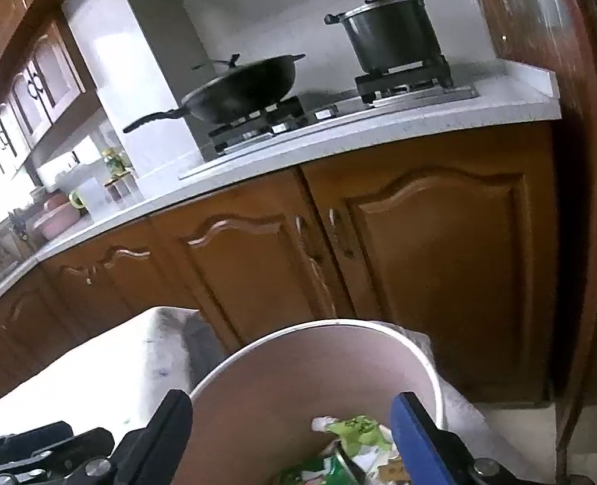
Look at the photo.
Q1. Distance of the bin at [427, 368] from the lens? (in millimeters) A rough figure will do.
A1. 209

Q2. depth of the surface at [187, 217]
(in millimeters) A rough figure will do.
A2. 827

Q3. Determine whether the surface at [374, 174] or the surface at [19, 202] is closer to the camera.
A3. surface at [374, 174]

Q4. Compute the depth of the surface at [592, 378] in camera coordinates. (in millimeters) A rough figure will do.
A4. 467

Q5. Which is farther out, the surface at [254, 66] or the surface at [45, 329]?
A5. surface at [45, 329]

